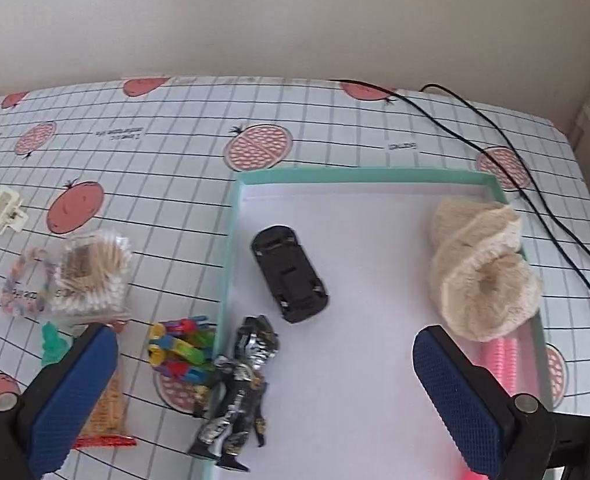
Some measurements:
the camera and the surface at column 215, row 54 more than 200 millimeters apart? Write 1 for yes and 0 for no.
1
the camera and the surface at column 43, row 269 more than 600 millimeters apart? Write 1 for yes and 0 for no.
0
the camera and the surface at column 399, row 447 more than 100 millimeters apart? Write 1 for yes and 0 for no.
1
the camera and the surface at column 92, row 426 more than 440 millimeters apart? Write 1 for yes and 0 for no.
0
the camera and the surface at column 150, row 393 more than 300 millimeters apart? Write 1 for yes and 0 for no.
0
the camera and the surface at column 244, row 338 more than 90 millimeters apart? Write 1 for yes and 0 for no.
1
